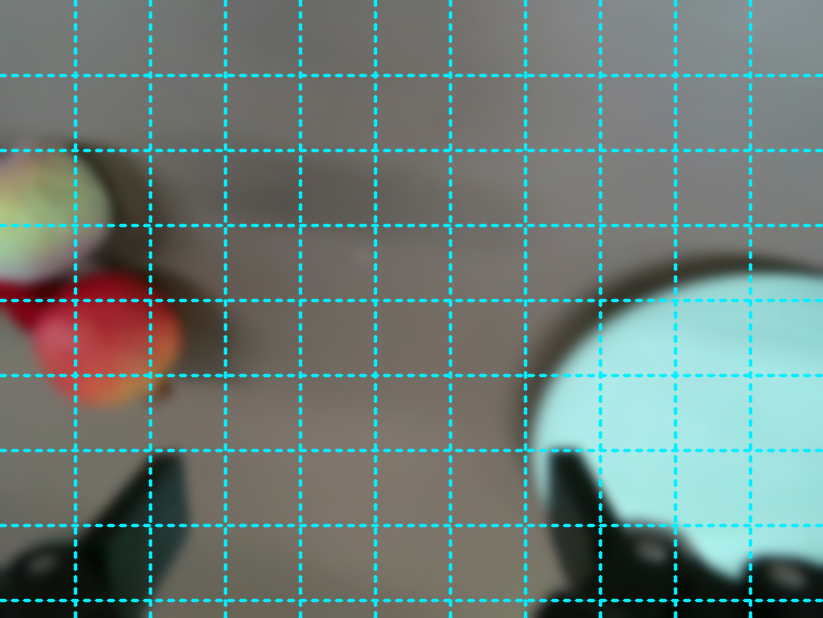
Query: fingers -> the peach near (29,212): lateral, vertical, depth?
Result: left by 18.0 cm, then up by 5.5 cm, then forward by 15.6 cm
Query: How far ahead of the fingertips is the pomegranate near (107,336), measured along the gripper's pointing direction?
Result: around 17.8 cm
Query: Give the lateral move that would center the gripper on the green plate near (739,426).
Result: right by 20.2 cm
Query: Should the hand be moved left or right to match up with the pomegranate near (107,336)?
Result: left
